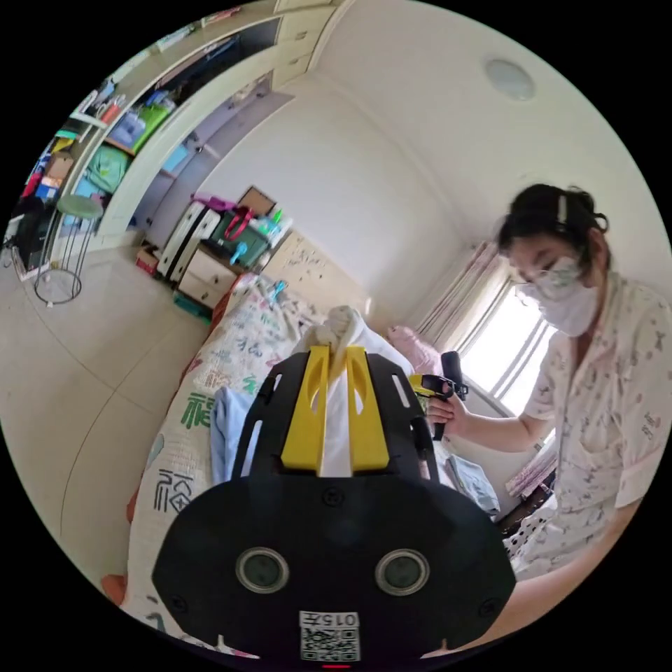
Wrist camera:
please estimate depth for the point at x=197, y=211
(in cm) A rough figure will do. Don't use digits. One hundred sixty-five centimetres
Which one is more distant from the lens: the point at x=424, y=255 or the point at x=180, y=241? The point at x=424, y=255
Distance of the point at x=285, y=350 from the lens in cm? A rough figure will do. Don't use digits. One hundred thirty-six centimetres
Can you tell me whether the point at x=255, y=203 or the point at x=453, y=189 is closer to the camera? The point at x=255, y=203
Estimate how far from the lens the point at x=496, y=297 is. (in cm) A rough figure will do. Don't use digits. Three hundred twenty-three centimetres
